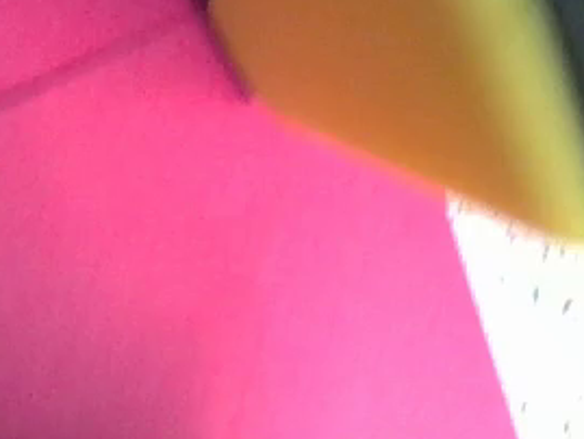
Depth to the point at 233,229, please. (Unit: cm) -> 8.8
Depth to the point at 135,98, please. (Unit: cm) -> 8.0
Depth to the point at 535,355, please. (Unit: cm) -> 12.9
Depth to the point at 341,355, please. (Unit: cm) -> 10.0
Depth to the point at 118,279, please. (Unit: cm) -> 7.9
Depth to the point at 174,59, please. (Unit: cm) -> 8.3
